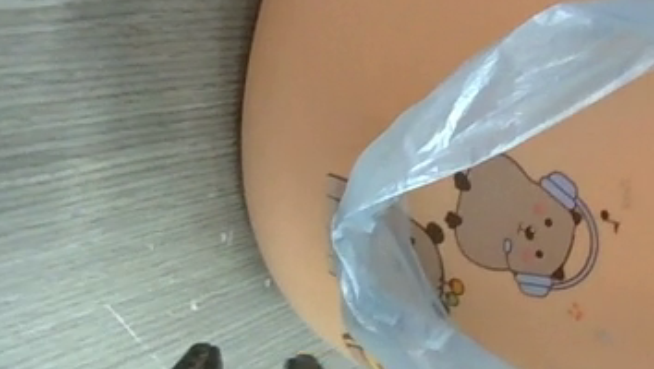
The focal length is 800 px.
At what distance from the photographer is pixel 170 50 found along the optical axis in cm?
18.8

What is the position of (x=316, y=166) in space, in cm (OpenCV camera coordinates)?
(-0.3, -0.4, 19.5)

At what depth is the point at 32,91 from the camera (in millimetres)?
161

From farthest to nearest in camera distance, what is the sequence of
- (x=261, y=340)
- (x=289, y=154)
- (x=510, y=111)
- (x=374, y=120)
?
(x=261, y=340)
(x=289, y=154)
(x=374, y=120)
(x=510, y=111)

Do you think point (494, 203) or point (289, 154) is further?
point (289, 154)

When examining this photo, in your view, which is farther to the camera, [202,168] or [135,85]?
[202,168]

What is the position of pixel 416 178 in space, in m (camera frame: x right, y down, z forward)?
(0.015, -0.001, 0.143)

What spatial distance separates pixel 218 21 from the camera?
197 mm

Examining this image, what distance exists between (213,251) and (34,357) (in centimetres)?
6.2

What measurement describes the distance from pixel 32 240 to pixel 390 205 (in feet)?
0.261

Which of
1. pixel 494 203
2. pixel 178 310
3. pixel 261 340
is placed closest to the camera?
pixel 494 203

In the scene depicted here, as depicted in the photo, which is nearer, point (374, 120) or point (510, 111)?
point (510, 111)

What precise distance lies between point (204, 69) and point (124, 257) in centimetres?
5.1

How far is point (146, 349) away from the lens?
0.222 metres

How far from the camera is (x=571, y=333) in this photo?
0.505 ft

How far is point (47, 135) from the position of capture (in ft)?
0.550

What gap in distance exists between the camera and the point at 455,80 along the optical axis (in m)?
0.134

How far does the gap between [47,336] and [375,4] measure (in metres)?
0.110

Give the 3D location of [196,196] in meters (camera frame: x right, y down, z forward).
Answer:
(-0.036, 0.003, 0.215)

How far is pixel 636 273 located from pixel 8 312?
132mm

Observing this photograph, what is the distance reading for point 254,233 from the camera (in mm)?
244

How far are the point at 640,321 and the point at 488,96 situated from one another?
0.050 metres

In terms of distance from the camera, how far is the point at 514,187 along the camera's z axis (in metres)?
0.155
